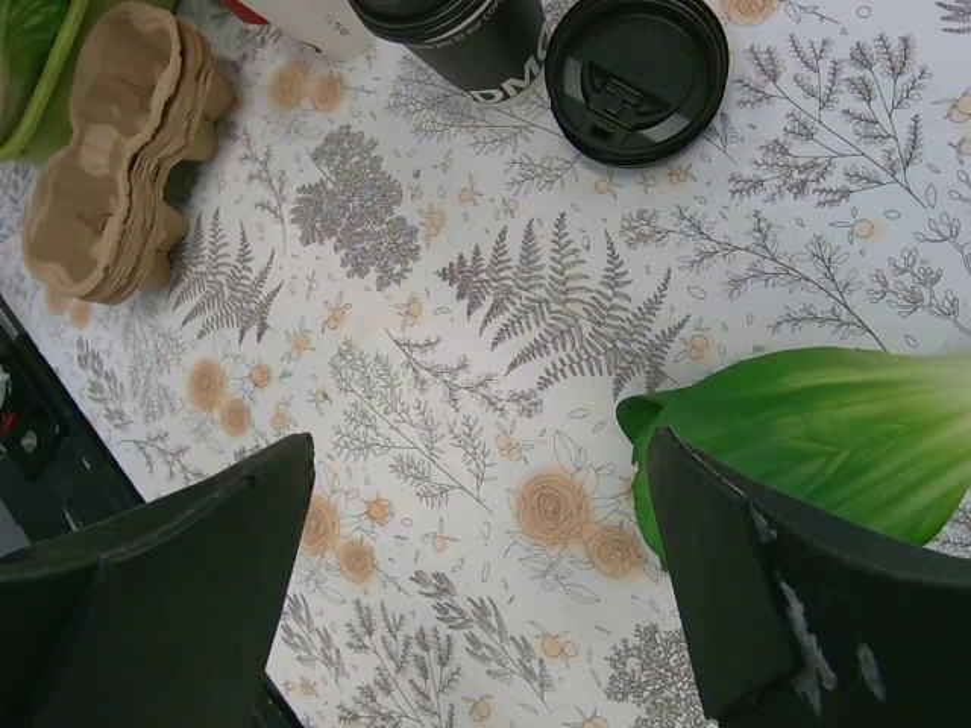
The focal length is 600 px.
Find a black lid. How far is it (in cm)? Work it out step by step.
Pixel: (634, 67)
Opposite edges: (546, 83), (725, 83)
Span in pixels = 725 - 546 = 179 px
Actual span ≈ 9.1 cm
Depth = focal length * actual span / span in pixels = 600 * 9.1 / 179 = 30.5 cm
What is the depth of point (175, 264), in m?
0.487
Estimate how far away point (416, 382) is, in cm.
38.6
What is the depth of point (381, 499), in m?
0.390
